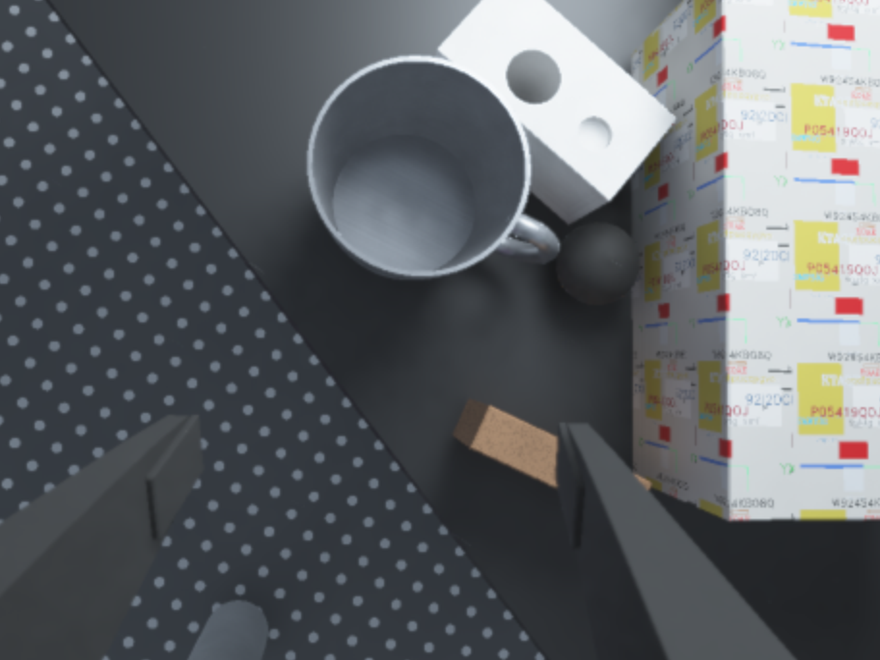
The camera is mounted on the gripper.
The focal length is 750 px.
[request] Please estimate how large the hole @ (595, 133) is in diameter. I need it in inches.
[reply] 0.7 inches
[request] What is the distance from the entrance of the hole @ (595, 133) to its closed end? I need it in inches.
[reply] 0.2 inches
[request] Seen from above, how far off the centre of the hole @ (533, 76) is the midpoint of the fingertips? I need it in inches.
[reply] 6.4 inches
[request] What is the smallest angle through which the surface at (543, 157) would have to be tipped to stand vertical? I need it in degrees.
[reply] 1 deg
